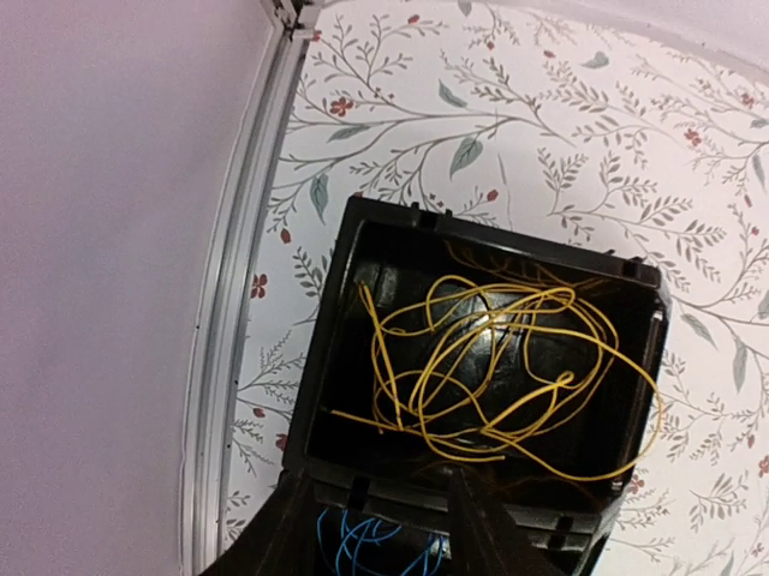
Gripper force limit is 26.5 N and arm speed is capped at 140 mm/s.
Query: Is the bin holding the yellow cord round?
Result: No, it's roughly square.
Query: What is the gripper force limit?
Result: The gripper force limit is 26.5 N.
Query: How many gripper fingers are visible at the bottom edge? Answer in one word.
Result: Two
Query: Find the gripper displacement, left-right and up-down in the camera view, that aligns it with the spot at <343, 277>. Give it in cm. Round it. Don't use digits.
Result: two centimetres to the left, then two centimetres up
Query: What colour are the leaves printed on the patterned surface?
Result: The printed leaves are grey-green.
